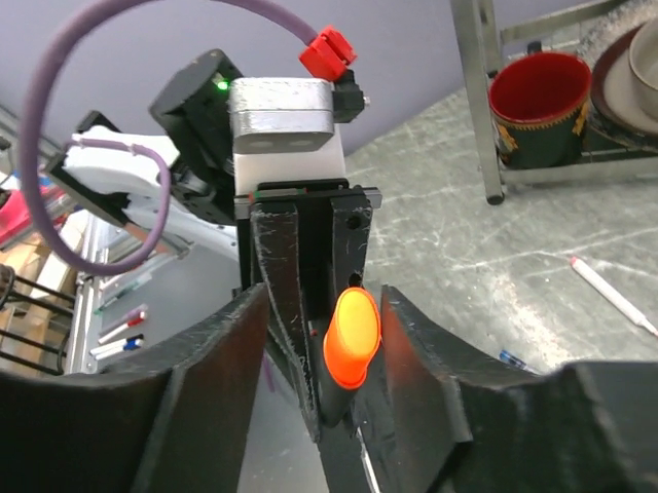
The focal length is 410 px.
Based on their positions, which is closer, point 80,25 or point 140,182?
point 80,25

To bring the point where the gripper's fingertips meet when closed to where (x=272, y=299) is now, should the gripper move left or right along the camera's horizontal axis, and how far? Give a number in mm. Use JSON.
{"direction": "left", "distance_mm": 27}

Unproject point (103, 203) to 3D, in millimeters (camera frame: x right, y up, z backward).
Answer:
(-276, 49, -474)

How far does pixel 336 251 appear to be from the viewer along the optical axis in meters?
0.206

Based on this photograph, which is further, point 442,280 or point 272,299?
point 442,280

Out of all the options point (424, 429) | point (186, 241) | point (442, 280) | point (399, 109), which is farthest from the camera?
point (186, 241)

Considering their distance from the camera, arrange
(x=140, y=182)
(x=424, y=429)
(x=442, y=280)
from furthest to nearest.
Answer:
(x=442, y=280) → (x=140, y=182) → (x=424, y=429)

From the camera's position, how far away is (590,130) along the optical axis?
50.1cm

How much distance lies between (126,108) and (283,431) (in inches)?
20.32

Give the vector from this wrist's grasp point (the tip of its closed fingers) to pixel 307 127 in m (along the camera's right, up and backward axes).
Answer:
(-0.006, 0.066, -0.014)

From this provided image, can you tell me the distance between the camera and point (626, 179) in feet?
1.606

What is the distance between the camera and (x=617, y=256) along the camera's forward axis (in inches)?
17.65

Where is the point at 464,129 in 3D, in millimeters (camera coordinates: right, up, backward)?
(204, 185, -646)

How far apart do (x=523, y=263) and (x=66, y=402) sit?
515 mm

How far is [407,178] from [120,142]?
409 mm

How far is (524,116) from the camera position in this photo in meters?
0.503

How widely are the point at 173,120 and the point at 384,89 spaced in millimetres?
531

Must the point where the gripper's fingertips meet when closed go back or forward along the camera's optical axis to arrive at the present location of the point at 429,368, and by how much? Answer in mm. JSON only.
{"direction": "back", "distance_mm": 75}

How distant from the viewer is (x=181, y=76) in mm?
250

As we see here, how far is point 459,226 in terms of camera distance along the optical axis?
0.557m

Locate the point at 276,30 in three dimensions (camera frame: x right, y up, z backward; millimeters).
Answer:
(-88, 310, -579)

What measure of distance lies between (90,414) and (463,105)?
720mm

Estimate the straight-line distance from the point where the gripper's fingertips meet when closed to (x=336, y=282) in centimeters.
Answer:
6.1

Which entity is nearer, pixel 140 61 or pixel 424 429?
pixel 424 429

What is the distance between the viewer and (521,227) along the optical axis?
20.31 inches

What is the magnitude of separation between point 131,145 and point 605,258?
520 mm

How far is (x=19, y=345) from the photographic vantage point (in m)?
1.754
